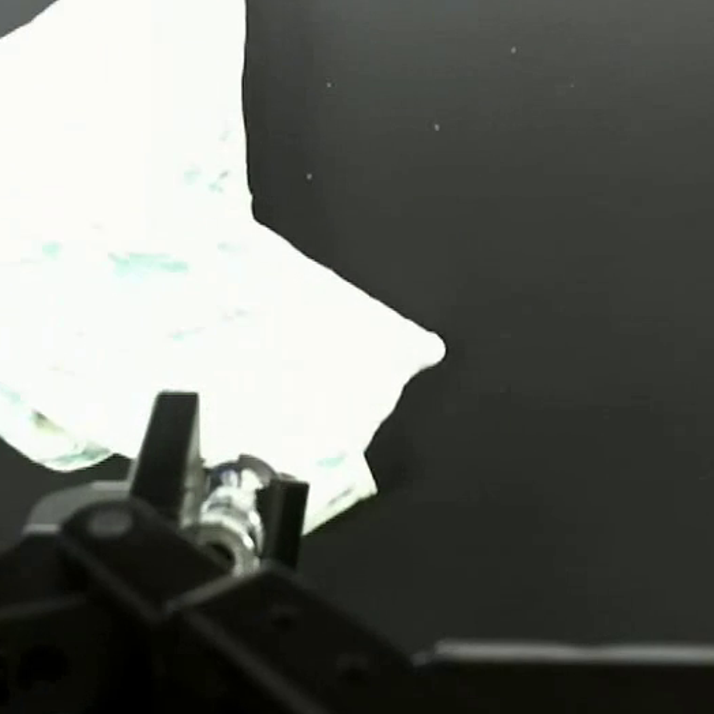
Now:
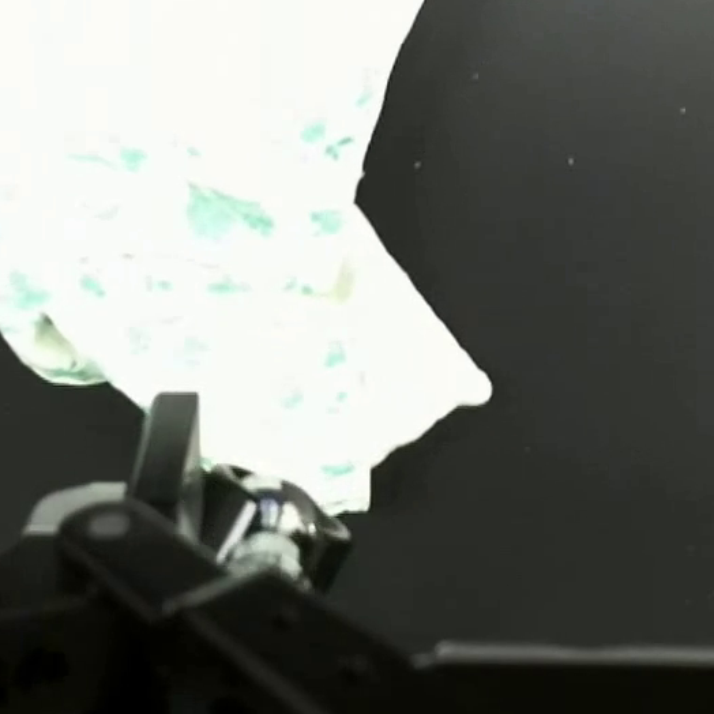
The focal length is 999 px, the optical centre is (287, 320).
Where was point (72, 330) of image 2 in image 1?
[62, 417]
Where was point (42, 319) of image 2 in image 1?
[34, 415]
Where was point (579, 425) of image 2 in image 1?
[540, 353]
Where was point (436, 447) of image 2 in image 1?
[415, 421]
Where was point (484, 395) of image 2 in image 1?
[439, 354]
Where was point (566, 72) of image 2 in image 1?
[402, 54]
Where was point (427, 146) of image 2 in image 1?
[310, 157]
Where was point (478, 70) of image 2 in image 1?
[328, 78]
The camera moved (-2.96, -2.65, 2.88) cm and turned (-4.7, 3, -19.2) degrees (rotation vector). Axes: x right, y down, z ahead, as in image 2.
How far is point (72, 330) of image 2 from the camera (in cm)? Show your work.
Same point in image 1: (62, 417)
Lens distortion: small
Without the rotation = (62, 417) rotated by (4.7, -3, 19.2) degrees = (2, 248)
Disparity in y = 248 − 330 = -82 px
Pixels from centre = 248 − 320 = -72 px
Depth = (focal length × move down − pixels from centre × move ahead) ÷ disparity = (999 × (-2.65) − (-72) × 2.88) ÷ (-82) = (-2647.35 − (-207.36)) ÷ (-82) = -2439.99 ÷ (-82) = 29.8 cm
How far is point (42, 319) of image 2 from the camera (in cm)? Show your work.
Same point in image 1: (34, 415)
Lens distortion: small
Without the rotation = (34, 415) rotated by (4.7, -3, 19.2) degrees = (-25, 237)
Disparity in y = 237 − 319 = -82 px
Pixels from centre = 237 − 320 = -83 px
Depth = (focal length × move down − pixels from centre × move ahead) ÷ disparity = (999 × (-2.65) − (-83) × 2.88) ÷ (-82) = (-2647.35 − (-239.04)) ÷ (-82) = -2408.31 ÷ (-82) = 29.4 cm
